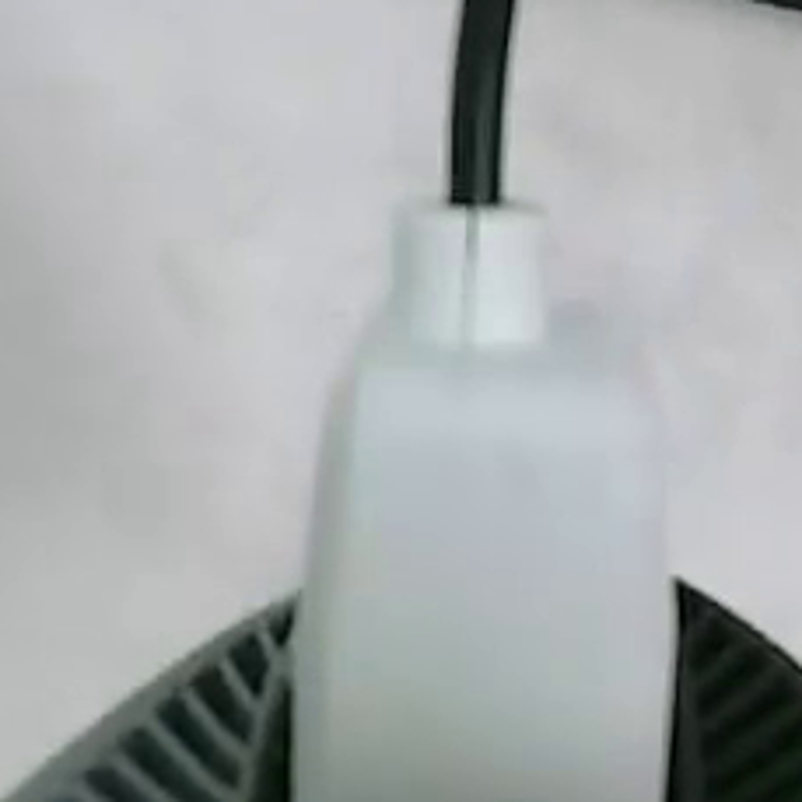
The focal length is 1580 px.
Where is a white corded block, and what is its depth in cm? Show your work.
Pixel: (481, 646)
Endpoints: (295, 688), (670, 688)
Span in the image = 670 − 295 = 375 px
Real span ≈ 2.6 cm
Depth = focal length × real span / span in the image = 1580 × 2.6 / 375 = 11.0 cm
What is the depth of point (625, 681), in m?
0.109
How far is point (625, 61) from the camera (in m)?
0.176
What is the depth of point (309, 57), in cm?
17.5
